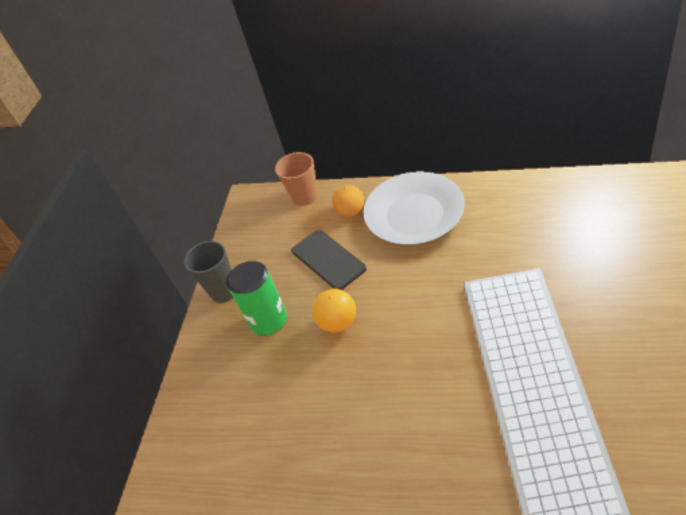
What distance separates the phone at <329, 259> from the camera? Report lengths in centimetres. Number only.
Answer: 115.9
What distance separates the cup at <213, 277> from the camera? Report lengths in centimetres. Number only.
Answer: 109.1
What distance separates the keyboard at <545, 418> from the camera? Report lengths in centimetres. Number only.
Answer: 87.0
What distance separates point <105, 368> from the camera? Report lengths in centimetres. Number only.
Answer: 139.7
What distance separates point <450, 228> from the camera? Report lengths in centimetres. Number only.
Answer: 112.7
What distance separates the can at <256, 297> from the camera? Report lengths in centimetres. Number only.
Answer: 100.9
